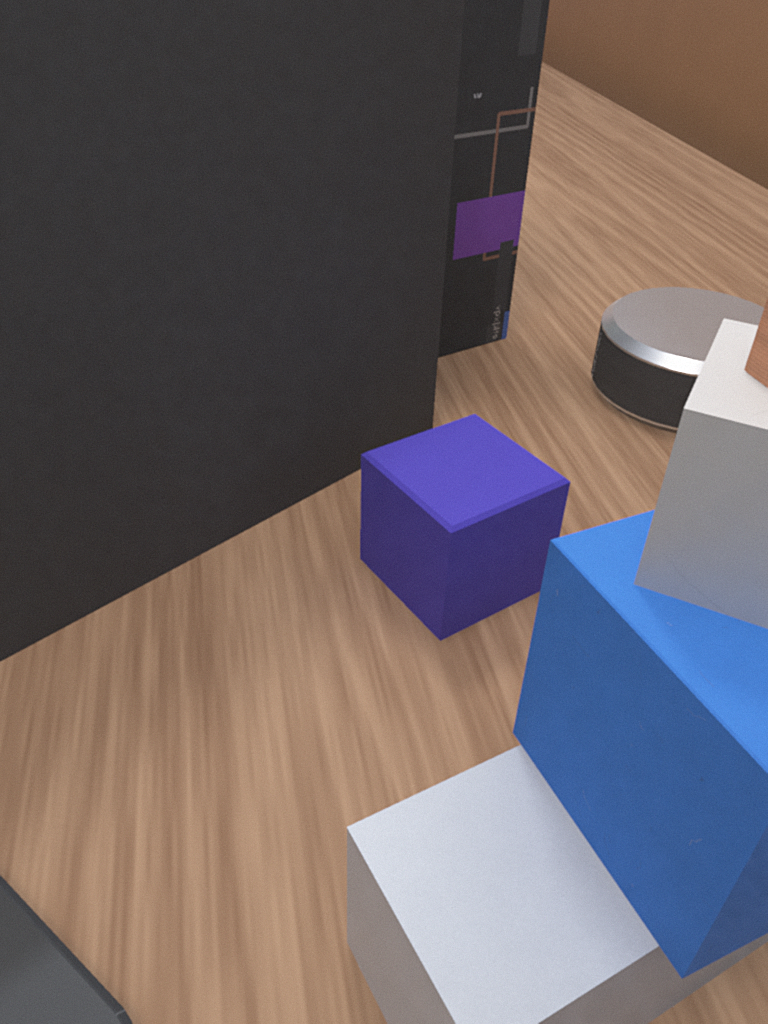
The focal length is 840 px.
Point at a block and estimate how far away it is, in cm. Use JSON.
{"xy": [458, 522], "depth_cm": 23.5}
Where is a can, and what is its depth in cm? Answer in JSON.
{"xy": [660, 349], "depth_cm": 34.8}
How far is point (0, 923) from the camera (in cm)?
18.2
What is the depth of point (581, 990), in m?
0.14
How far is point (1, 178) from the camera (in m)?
0.19
